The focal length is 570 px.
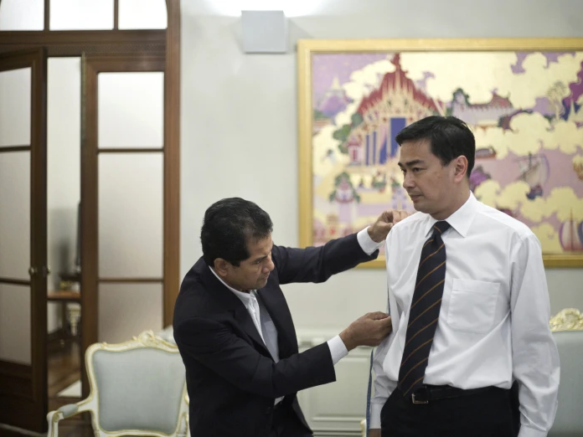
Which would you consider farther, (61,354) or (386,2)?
(61,354)

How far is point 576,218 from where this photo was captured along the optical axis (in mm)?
2987

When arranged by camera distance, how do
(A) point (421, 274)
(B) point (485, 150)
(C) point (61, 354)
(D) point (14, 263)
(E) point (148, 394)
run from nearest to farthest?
(A) point (421, 274) < (E) point (148, 394) < (B) point (485, 150) < (D) point (14, 263) < (C) point (61, 354)

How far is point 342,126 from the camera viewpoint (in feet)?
9.92

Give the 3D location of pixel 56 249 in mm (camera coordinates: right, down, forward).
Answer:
(-2460, 329, 6019)

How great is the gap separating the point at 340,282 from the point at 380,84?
107 centimetres

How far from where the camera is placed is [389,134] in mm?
3014

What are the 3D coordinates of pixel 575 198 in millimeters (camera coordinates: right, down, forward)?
(1491, -103, 2983)

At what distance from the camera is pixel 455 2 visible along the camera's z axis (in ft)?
9.94

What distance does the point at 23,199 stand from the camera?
3.63 meters

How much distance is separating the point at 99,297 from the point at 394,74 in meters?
2.22

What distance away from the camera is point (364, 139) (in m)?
3.02

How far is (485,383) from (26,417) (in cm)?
314

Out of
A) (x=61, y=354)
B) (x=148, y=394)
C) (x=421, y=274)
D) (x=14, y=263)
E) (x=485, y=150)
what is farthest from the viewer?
(x=61, y=354)

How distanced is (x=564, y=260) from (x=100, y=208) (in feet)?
8.90

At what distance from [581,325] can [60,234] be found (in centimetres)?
517

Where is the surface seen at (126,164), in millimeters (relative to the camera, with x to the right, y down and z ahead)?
(-1021, -334, 3544)

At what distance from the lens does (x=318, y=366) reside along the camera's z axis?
159cm

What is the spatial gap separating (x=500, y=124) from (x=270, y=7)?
1365 mm

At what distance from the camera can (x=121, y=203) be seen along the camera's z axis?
3.58 m

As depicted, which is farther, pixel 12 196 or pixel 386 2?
pixel 12 196

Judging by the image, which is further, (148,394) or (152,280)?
(152,280)

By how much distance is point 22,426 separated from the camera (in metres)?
3.61
